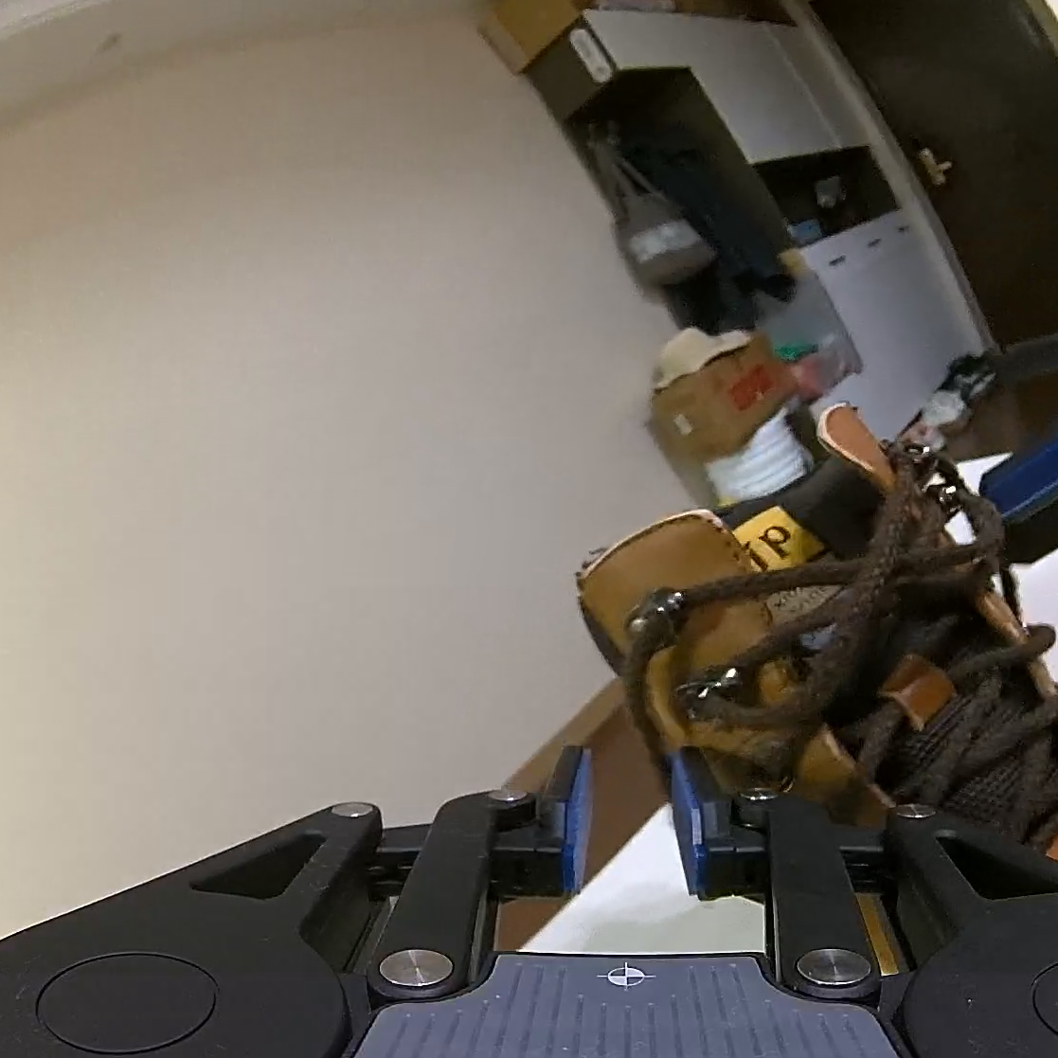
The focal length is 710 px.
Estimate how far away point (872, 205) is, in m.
2.920
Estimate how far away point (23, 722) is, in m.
1.126
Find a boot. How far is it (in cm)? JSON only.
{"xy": [708, 638], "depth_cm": 15.6}
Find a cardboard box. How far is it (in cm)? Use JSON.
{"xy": [719, 403], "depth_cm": 205.2}
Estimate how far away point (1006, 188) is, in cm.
262.0
